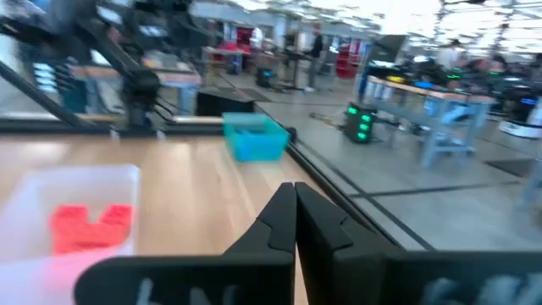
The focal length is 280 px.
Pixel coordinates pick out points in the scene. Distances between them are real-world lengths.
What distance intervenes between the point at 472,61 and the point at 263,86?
131.91 inches

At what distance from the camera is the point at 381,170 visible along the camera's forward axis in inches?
109.11

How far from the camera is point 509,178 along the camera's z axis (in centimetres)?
294.1

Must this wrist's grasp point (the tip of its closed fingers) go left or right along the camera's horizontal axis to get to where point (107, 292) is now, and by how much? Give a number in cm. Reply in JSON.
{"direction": "left", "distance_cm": 3.3}

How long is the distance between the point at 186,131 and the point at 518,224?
255.3 cm

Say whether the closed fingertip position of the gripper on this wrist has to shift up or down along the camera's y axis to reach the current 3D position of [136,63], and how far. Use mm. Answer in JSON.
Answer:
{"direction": "up", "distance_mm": 242}

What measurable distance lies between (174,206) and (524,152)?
480.4cm

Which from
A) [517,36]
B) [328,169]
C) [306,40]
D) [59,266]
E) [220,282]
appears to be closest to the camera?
[220,282]

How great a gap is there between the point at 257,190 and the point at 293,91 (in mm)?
5068

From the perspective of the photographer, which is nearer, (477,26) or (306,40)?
(477,26)

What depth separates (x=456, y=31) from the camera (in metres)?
4.18

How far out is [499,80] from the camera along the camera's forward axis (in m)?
3.86

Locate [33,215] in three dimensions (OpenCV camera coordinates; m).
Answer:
(-0.301, 0.080, 0.346)

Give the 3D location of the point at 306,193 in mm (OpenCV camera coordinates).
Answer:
(12, 14, 95)

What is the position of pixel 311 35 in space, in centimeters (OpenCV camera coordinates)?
(73.3, -217.1, 510.8)

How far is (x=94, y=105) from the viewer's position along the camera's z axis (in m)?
1.99

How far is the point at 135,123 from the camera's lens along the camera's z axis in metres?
0.72

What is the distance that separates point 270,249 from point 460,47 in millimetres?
5274

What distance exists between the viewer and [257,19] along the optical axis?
16.610ft

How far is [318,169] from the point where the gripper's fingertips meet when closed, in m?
0.51

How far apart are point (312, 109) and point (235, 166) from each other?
434.5 centimetres

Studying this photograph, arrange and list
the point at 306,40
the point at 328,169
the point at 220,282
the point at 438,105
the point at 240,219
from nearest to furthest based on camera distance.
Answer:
the point at 220,282, the point at 240,219, the point at 328,169, the point at 438,105, the point at 306,40

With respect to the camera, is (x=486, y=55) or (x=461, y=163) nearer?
(x=461, y=163)

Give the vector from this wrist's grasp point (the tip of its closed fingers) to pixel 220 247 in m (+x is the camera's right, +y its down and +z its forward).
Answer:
(-0.077, 0.106, 0.252)

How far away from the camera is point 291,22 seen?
199.44 inches

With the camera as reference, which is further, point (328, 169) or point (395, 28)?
point (395, 28)

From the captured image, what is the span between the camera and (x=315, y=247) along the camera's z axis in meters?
0.08
